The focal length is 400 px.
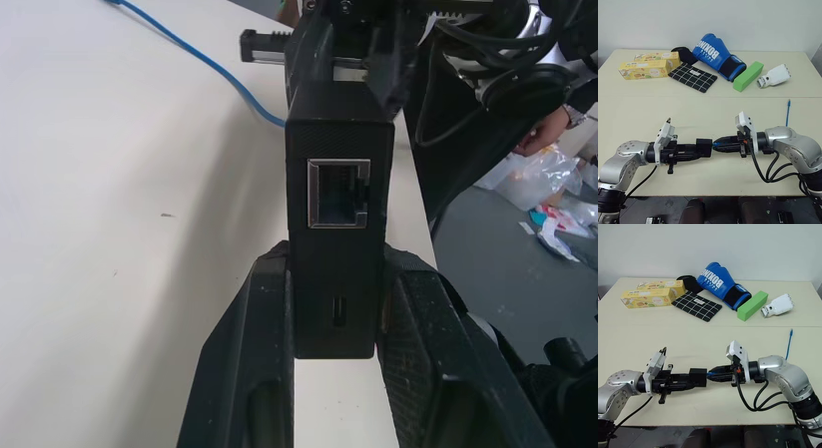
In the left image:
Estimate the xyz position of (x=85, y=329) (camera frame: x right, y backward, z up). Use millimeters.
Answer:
(-90, -164, -45)

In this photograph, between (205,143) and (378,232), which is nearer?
(378,232)

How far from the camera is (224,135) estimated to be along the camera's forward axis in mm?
321

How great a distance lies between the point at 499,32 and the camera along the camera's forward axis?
27.1cm

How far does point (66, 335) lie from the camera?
160mm

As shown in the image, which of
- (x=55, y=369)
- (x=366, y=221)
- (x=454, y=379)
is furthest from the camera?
(x=55, y=369)

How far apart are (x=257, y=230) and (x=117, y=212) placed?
8.4 centimetres

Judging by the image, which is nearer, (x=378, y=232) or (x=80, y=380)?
(x=378, y=232)

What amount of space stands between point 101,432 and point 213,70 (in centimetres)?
35.0

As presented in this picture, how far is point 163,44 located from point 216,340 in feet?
1.360

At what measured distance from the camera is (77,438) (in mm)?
136

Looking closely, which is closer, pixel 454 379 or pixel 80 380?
pixel 454 379

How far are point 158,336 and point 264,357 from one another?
131mm

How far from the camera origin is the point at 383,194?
79 millimetres

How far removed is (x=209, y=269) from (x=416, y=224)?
20.2 cm

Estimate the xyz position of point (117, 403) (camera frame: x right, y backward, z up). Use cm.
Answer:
(-7.0, -14.9, -6.9)

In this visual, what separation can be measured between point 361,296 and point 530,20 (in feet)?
0.953

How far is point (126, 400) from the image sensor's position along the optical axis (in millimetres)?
152

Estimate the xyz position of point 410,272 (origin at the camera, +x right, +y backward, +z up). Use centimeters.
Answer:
(2.2, -7.8, -0.9)

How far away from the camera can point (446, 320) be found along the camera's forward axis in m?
0.066

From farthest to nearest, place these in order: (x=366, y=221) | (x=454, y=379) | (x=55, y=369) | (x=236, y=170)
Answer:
(x=236, y=170) > (x=55, y=369) > (x=366, y=221) > (x=454, y=379)

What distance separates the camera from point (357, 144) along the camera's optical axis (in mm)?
76

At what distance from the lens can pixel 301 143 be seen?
76mm
